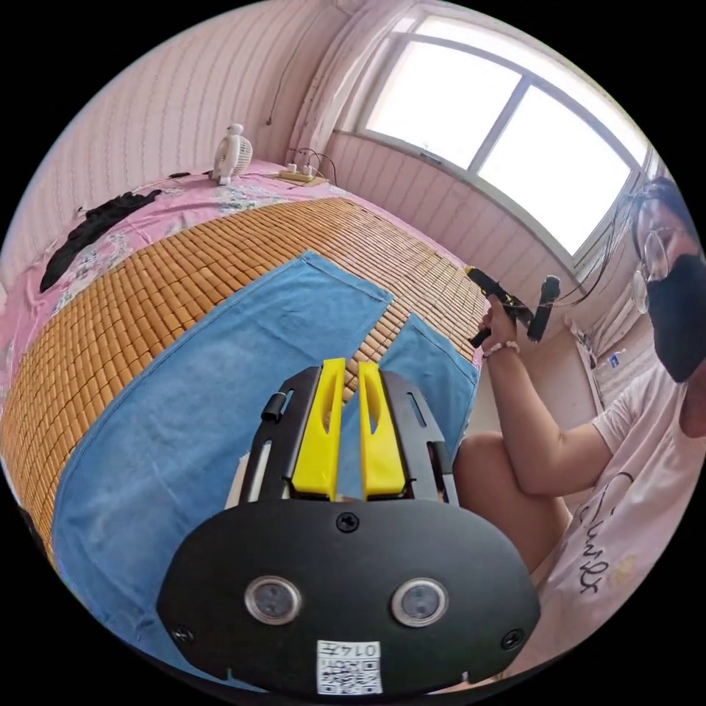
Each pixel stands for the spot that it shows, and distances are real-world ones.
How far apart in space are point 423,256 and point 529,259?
3.436 feet

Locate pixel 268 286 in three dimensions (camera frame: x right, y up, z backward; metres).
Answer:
(-0.183, 0.155, -0.394)

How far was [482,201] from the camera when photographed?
101.6 cm

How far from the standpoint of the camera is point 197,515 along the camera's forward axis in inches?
6.24

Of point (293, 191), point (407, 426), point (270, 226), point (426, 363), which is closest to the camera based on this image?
point (407, 426)

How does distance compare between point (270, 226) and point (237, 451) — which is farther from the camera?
point (270, 226)

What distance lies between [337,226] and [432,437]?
2.539 feet

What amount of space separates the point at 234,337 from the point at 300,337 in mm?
114

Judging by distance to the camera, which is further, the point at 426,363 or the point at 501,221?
the point at 501,221

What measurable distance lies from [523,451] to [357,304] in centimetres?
42.6

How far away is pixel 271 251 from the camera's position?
463 mm

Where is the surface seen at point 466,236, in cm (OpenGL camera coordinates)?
(80.7, 90.7, -123.3)

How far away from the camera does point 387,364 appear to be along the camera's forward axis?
378 millimetres

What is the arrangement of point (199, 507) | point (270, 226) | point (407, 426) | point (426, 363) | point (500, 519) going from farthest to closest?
point (270, 226) > point (426, 363) > point (500, 519) > point (199, 507) > point (407, 426)

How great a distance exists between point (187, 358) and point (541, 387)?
1.77 m

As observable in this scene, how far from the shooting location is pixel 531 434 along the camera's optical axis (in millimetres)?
244

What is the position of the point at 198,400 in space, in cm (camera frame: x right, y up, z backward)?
(-22.4, -5.6, -24.3)

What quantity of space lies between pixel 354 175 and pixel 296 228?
134.9 cm

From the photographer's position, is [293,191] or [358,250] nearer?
[358,250]

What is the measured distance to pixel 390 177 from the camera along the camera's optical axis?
121.3 cm

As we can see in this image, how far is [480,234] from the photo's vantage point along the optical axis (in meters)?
1.17

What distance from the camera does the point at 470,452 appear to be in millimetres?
345

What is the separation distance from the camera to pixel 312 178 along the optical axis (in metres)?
0.92
